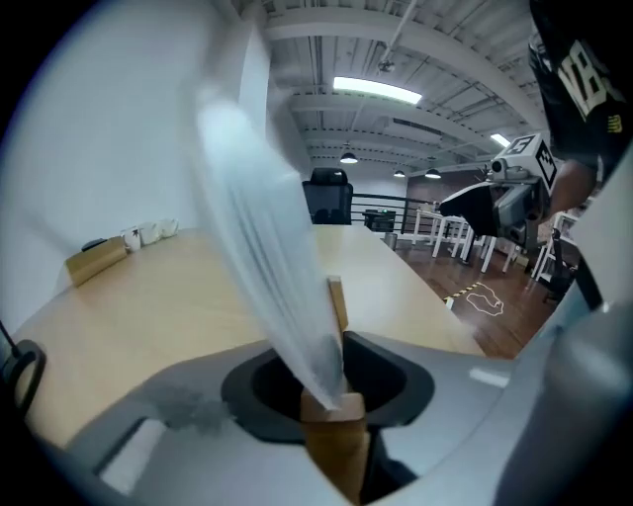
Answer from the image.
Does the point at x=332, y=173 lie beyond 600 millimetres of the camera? Yes
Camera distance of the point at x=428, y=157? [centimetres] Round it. 350
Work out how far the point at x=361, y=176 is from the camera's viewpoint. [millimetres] 4445
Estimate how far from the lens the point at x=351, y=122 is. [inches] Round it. 117
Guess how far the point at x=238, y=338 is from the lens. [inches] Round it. 5
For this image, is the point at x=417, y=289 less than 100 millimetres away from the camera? No
